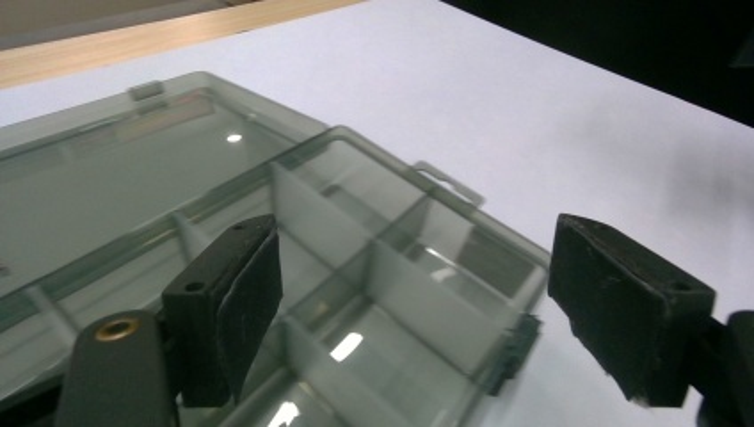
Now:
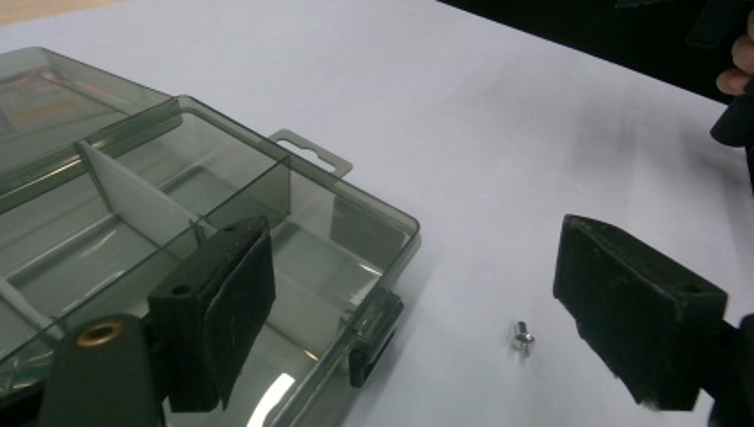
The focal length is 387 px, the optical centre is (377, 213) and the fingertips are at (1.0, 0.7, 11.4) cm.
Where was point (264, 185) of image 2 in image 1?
[416, 212]
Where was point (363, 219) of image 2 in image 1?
[496, 248]
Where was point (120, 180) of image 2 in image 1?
[304, 199]
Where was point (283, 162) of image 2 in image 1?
[429, 192]
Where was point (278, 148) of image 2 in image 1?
[423, 179]
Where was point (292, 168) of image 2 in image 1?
[435, 197]
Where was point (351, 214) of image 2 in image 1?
[484, 242]
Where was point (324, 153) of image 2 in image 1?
[459, 186]
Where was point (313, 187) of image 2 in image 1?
[453, 216]
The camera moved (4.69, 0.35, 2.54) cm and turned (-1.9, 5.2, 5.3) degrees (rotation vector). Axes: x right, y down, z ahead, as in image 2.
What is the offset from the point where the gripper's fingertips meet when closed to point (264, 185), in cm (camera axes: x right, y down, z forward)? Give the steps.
In image 1: (416, 212)
Lens distortion: small
With the camera's turn undone = (416, 212) rotated by (1.9, -5.2, -5.3) degrees = (380, 197)
Shift in x = 380 − 264 = 116 px
Pixels from centre = 380 − 377 = 3 px
Depth = (focal length × move right − pixels from centre × move ahead) ÷ shift = (387 × 4.69 − 3 × 2.54) ÷ 116 = (1815.03 − 7.62) ÷ 116 = 1807.41 ÷ 116 = 15.6 cm
Right of the camera = (x − centre x) × depth ÷ focal length = (264 − 377) × 15.6 ÷ 387 = -4.6 cm
Down from the camera = (y − centre y) × depth ÷ focal length = (185 − 213) × 15.6 ÷ 387 = -1.1 cm
Offset = (right, down, depth) − fingertips = (-4.6, -1.1, 15.6) − (1.0, 0.7, 11.4) = (-5.6, -1.8, 4.2) cm
Between the fingers? no
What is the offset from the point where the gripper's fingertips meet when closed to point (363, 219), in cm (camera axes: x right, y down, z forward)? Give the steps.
In image 1: (496, 248)
Lens distortion: small
With the camera's turn undone = (496, 248) rotated by (1.9, -5.2, -5.3) degrees = (460, 225)
Shift in x = 460 − 363 = 97 px
Pixels from centre = 460 − 377 = 83 px
Depth = (focal length × move right − pixels from centre × move ahead) ÷ shift = (387 × 4.69 − 83 × 2.54) ÷ 97 = (1815.03 − 210.82) ÷ 97 = 1604.21 ÷ 97 = 16.5 cm
Right of the camera = (x − centre x) × depth ÷ focal length = (363 − 377) × 16.5 ÷ 387 = -0.6 cm
Down from the camera = (y − centre y) × depth ÷ focal length = (219 − 213) × 16.5 ÷ 387 = 0.3 cm
Offset = (right, down, depth) − fingertips = (-0.6, 0.3, 16.5) − (1.0, 0.7, 11.4) = (-1.6, -0.4, 5.1) cm
Between the fingers? no
